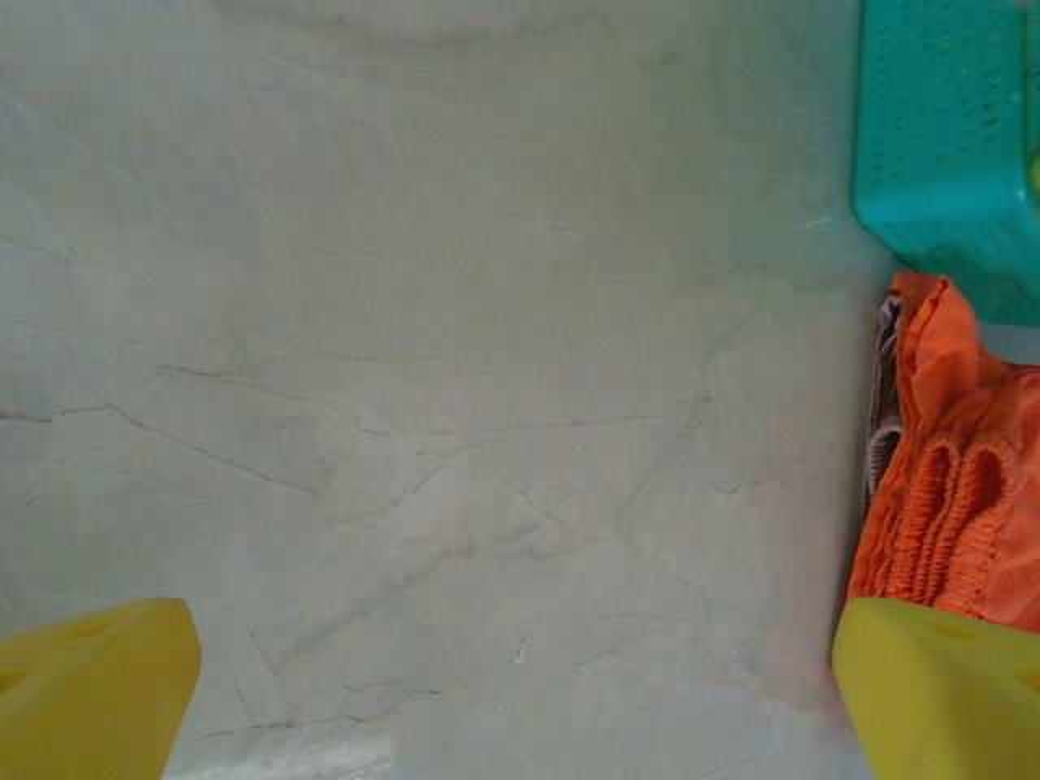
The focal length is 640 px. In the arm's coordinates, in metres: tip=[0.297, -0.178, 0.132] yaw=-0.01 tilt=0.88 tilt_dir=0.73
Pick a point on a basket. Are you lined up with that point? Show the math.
Basket: pixel (948, 125)
Where the gripper would land if lowered straight down: (241, 547)
Offset right in the picture ≈ 0.382 m
Offset up in the picture ≈ 0.222 m
Picture right, in the arm's axes = (cos(yaw), sin(yaw)) = (cos(-0.01), sin(-0.01)) = (1.000, -0.010)
Picture up, in the arm's axes = (-sin(yaw), cos(yaw)) = (0.010, 1.000)
Move = offset right · picture right + offset up · picture up = 0.382 · (1.000, -0.010) + 0.222 · (0.010, 1.000) = (0.384, 0.218) m
Goal = tip + move = (0.297, -0.178) + (0.384, 0.218) = (0.681, 0.040) m
Distance to move = √(0.384² + 0.218²) = 0.442 m
Lined up (within 0.02 m)? 0.442 ≥ 0.02, so no
